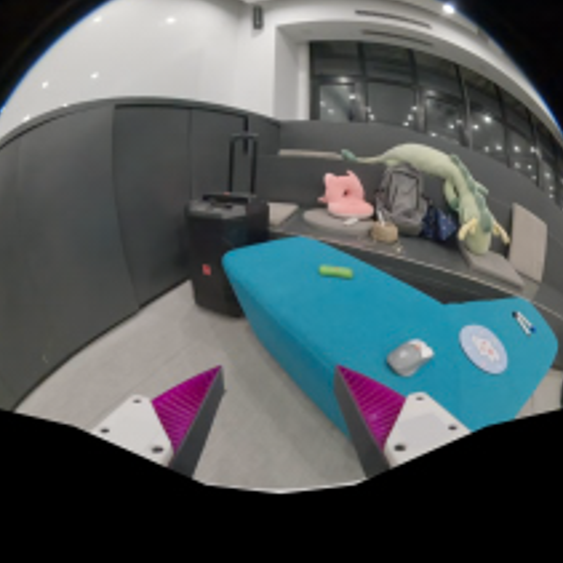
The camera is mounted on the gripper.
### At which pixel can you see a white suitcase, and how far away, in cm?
This image doesn't seem to have a white suitcase in it.

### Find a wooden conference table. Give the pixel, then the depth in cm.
The camera can't see the wooden conference table from here.

### Give a pixel on a mouse, and its distance along the optical axis in cm.
(x=412, y=356), 40.9 centimeters

### What's the z-distance of the spot at (x=238, y=350) from the camera? Tell me briefly.
I'd say 102.0 centimeters.

### Point to the long table, then give the depth in cm.
(x=329, y=300), 64.5 centimeters

### Ranking the spot at (x=281, y=422) and the spot at (x=468, y=345) by distance from the camera, which comes out farther? Tell me briefly.
I'd go with the spot at (x=281, y=422).

